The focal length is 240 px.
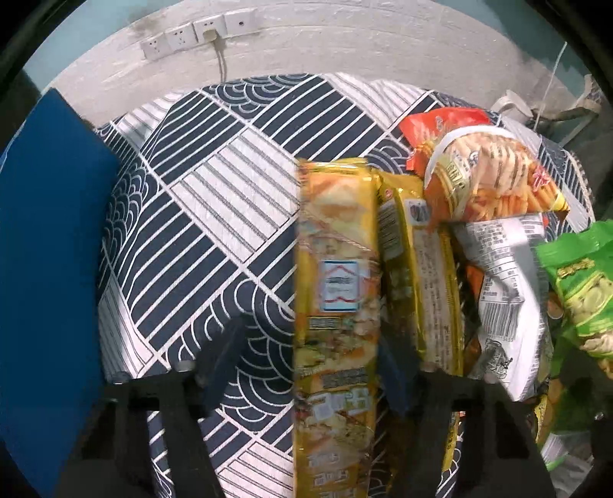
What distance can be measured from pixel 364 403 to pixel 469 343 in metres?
0.08

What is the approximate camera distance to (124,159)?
0.496 feet

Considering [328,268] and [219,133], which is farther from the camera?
[219,133]

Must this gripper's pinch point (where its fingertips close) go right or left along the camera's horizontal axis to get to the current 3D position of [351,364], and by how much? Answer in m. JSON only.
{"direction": "right", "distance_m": 0.022}

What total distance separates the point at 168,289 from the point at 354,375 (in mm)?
110

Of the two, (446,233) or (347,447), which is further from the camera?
(446,233)

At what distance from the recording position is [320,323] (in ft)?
0.34

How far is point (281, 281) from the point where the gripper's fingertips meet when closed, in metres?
0.03

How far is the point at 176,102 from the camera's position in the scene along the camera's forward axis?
14.6 cm

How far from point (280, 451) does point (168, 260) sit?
0.13 meters

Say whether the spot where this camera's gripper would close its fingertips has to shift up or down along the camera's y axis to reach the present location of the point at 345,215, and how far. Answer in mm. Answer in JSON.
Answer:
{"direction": "up", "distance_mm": 56}

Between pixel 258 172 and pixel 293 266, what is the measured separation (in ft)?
0.21

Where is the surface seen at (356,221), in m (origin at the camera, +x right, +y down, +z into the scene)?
(0.026, -0.018, 0.114)

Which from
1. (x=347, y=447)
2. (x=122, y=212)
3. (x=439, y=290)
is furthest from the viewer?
(x=122, y=212)

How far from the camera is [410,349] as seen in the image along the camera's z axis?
0.281ft

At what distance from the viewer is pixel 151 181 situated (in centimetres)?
13.0

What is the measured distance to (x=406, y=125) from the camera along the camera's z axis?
13.9cm

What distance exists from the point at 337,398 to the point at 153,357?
0.10m

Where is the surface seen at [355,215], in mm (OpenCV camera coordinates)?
(25, -22, 115)

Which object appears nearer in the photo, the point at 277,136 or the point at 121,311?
the point at 121,311

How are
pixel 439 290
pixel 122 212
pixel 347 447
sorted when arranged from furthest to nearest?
1. pixel 122 212
2. pixel 439 290
3. pixel 347 447

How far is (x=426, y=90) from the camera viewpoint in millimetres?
157

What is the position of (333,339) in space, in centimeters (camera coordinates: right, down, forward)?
(1.3, 3.7, 10.2)

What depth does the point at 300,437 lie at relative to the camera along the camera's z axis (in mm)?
90

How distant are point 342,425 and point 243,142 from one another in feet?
0.59

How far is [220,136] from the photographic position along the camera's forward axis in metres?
0.14

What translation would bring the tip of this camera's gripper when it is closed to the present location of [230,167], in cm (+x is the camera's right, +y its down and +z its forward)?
(-4.9, -9.4, 1.0)
